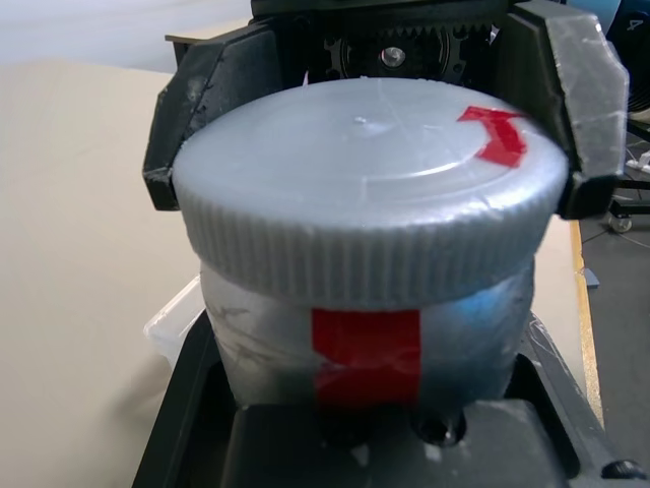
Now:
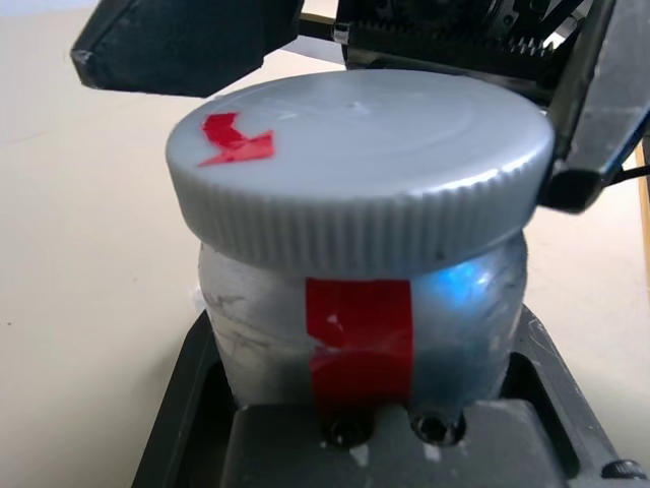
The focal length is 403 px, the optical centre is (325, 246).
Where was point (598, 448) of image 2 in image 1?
on the gripper
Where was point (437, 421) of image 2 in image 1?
on the gripper
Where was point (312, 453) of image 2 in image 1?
on the gripper
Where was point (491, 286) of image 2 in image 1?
moved
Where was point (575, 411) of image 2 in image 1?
on the gripper
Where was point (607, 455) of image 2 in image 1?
on the gripper
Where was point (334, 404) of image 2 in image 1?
on the gripper
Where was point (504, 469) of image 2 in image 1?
on the gripper
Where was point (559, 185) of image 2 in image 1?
on the gripper
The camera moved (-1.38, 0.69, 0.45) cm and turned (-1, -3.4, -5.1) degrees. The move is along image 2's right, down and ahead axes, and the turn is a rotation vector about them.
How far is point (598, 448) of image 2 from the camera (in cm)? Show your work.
Match in image 1: it moves with the camera, so can't triangulate
Depth ≈ 6.5 cm
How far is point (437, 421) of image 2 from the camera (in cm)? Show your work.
Match in image 1: it moves with the camera, so can't triangulate
Depth ≈ 6.1 cm
